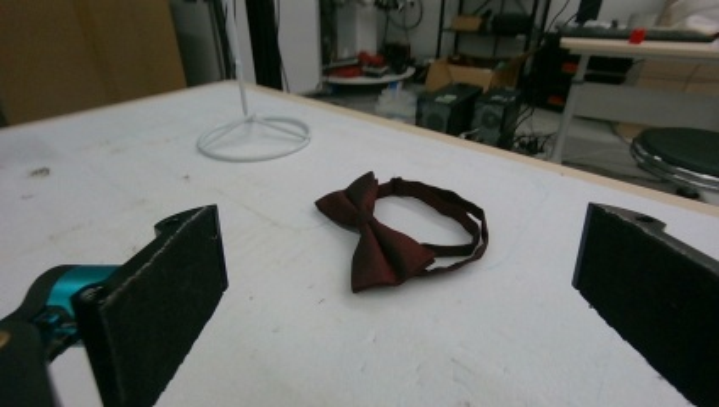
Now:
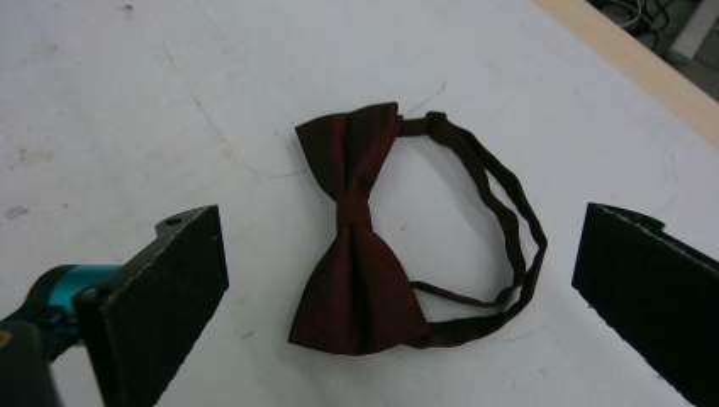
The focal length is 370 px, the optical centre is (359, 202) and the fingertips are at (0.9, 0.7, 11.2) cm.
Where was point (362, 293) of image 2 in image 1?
[389, 249]
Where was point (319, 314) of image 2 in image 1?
[367, 266]
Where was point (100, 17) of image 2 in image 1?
[169, 183]
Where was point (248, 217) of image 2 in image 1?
[299, 249]
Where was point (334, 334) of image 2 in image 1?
[381, 273]
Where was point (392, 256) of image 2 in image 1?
[399, 231]
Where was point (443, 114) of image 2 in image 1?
[399, 178]
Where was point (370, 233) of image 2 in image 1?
[382, 224]
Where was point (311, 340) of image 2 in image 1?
[368, 281]
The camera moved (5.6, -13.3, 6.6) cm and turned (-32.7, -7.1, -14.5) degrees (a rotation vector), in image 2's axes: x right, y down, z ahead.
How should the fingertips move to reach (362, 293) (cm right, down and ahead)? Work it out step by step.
In image 1: (389, 249)
Lens distortion: small
Corrected for the turn = (389, 249) rotated by (32.7, 7.1, 14.5) degrees = (457, 41)
Parallax in y = 41 - 293 = -252 px
Pixels from centre = 41 - 202 = -161 px
Depth = (focal length * move down - pixels from centre * move ahead) / parallax = (370 * (-13.3) - (-161) * 6.6) / (-252) = (-4921 - (-1062.6)) / (-252) = -3858.4 / (-252) = 15.3 cm
Right of the camera = (x - centre x) * depth / focal length = (362 - 359) * 15.3 / 370 = 0.1 cm
Down from the camera = (y - centre y) * depth / focal length = (293 - 202) * 15.3 / 370 = 3.8 cm
Offset = (right, down, depth) - fingertips = (0.1, 3.8, 15.3) - (0.9, 0.7, 11.2) = (-0.8, 3.1, 4.1) cm
Between the fingers? no
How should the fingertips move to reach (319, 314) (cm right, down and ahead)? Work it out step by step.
In image 1: (367, 266)
Lens distortion: small
Corrected for the turn = (367, 266) rotated by (32.7, 7.1, 14.5) degrees = (427, 54)
Parallax in y = 54 - 314 = -260 px
Pixels from centre = 54 - 202 = -148 px
Depth = (focal length * move down - pixels from centre * move ahead) / parallax = (370 * (-13.3) - (-148) * 6.6) / (-260) = (-4921 - (-976.8)) / (-260) = -3944.2 / (-260) = 15.2 cm
Right of the camera = (x - centre x) * depth / focal length = (319 - 359) * 15.2 / 370 = -1.6 cm
Down from the camera = (y - centre y) * depth / focal length = (314 - 202) * 15.2 / 370 = 4.6 cm
Offset = (right, down, depth) - fingertips = (-1.6, 4.6, 15.2) - (0.9, 0.7, 11.2) = (-2.5, 3.9, 4.0) cm
Between the fingers? no
